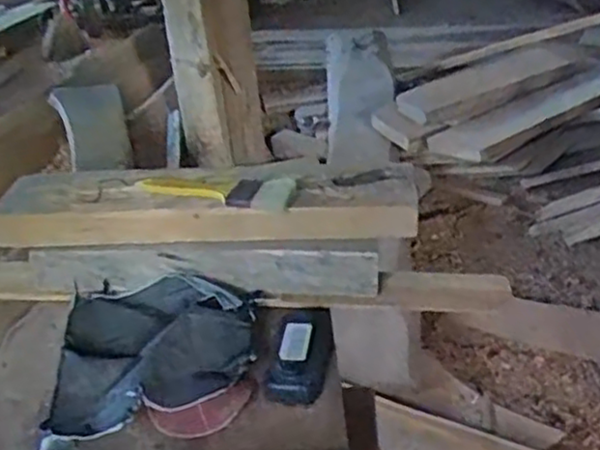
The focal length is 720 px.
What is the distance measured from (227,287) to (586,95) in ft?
6.398

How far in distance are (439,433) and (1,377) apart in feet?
3.417

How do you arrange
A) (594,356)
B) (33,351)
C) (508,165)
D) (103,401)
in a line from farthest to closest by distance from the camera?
(508,165) > (594,356) > (33,351) > (103,401)

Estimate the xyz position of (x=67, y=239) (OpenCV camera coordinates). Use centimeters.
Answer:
(-24.5, 1.6, 76.8)

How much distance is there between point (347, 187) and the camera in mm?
772

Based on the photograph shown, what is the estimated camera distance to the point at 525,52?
2545 millimetres

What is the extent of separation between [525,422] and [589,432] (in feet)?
0.423

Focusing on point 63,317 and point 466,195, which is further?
point 466,195

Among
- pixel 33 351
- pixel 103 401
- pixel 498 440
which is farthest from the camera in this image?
pixel 498 440

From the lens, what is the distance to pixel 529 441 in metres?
1.453

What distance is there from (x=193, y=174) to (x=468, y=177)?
1.568m

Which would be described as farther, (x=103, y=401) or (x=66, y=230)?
(x=66, y=230)

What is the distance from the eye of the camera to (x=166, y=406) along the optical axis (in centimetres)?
62.6

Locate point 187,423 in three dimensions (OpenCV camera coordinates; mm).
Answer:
(-96, 170, 619)

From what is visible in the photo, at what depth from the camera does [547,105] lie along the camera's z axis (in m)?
2.300

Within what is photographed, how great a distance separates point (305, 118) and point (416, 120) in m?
0.549

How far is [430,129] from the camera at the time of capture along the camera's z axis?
2.285 metres

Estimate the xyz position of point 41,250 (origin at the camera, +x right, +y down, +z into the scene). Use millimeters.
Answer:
(-274, 27, 773)

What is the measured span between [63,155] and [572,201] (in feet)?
5.122

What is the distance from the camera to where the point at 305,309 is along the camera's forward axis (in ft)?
2.433

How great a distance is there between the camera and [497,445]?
57.52 inches

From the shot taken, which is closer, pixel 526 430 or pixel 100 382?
pixel 100 382

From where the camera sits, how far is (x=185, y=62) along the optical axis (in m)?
2.425
